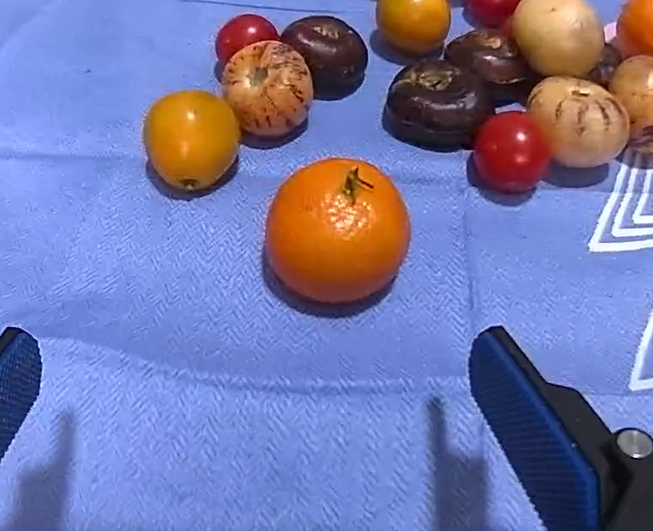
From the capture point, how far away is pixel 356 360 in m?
0.16

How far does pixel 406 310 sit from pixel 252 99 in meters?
0.10

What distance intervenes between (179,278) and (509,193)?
0.13 m

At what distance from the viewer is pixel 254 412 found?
15.1cm

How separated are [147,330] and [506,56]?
0.619 ft

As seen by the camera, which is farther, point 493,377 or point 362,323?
point 362,323

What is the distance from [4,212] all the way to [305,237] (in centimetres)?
13.1

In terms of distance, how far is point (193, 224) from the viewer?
0.618ft

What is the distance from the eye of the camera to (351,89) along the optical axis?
232 mm

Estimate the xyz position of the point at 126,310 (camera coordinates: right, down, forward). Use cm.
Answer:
(-6.7, 1.7, 16.8)

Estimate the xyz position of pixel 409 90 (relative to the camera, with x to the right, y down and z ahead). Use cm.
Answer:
(3.5, -7.0, 20.4)

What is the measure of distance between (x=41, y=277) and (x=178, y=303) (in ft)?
0.18

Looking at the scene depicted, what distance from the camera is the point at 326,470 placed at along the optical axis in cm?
14.2

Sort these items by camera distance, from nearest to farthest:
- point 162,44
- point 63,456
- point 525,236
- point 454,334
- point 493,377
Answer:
point 493,377
point 63,456
point 454,334
point 525,236
point 162,44

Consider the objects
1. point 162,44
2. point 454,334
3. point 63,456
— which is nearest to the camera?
point 63,456

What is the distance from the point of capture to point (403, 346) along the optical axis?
16.5cm

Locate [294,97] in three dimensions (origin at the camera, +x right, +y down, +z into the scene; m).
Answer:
(-0.012, -0.065, 0.196)

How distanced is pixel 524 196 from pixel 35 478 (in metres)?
0.20

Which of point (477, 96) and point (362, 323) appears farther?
point (477, 96)

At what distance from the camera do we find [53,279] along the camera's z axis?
0.566ft

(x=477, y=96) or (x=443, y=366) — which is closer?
(x=443, y=366)

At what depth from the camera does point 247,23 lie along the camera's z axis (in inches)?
8.65

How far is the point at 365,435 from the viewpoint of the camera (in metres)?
0.15
